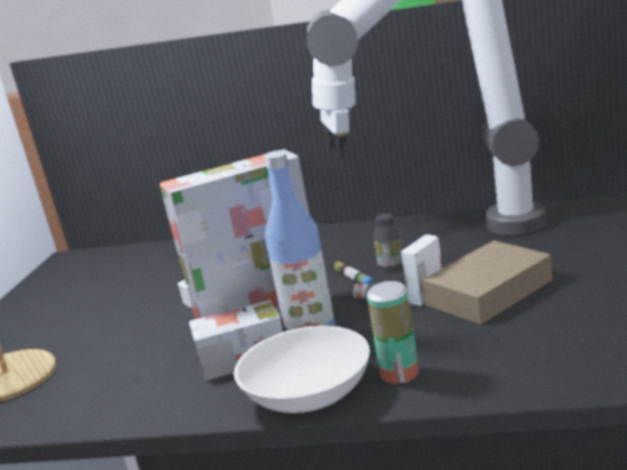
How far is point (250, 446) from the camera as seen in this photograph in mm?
1046

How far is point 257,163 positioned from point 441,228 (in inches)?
19.35

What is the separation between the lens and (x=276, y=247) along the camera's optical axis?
114.2cm

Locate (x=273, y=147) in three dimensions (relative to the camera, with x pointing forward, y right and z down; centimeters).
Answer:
(176.4, -8.7, -19.1)

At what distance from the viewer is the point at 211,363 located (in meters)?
1.171

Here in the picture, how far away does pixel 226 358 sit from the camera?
46.22 inches

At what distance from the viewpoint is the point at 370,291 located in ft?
3.435

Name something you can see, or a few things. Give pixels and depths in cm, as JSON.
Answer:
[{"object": "can", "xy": [393, 333], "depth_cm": 103.9}, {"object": "bottle", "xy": [296, 254], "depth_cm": 113.8}, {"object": "box", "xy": [420, 266], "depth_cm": 126.2}]

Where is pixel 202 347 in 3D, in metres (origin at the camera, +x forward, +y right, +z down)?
(1.159, -0.159, 0.163)

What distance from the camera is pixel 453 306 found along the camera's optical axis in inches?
48.04

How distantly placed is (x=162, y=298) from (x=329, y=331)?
1.492 ft

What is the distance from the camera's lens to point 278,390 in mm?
1106

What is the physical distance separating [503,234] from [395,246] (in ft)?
0.749

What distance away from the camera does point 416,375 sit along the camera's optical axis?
1.076 m

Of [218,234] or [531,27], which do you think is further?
[531,27]

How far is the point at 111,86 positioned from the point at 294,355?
0.890m
